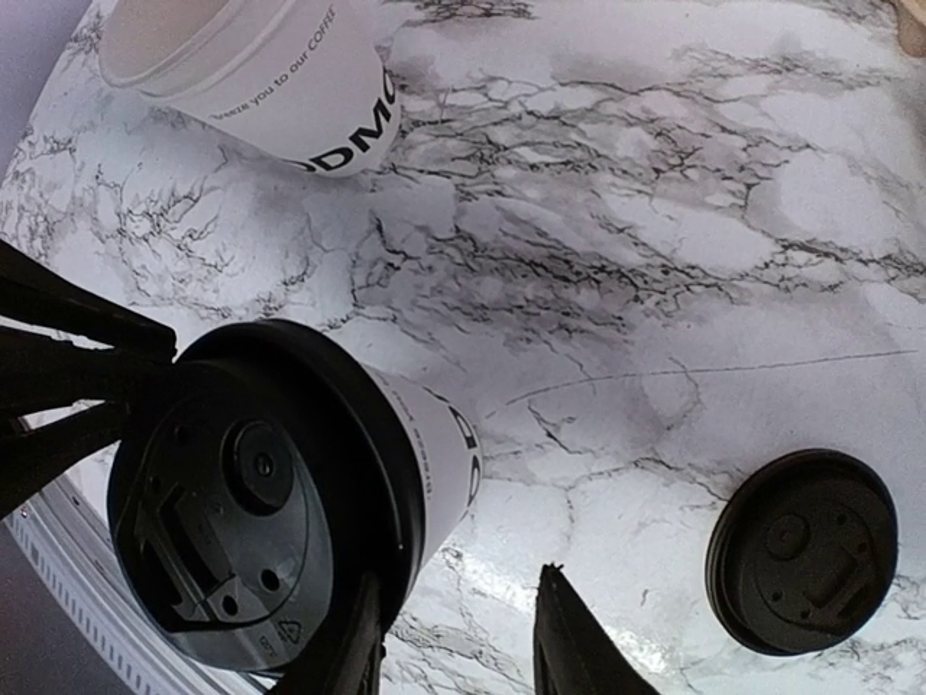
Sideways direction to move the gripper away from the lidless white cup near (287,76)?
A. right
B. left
A
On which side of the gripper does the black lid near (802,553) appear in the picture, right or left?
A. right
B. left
A
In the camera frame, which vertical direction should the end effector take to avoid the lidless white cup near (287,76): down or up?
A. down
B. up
A
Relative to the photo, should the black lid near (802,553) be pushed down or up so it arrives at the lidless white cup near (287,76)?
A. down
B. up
B
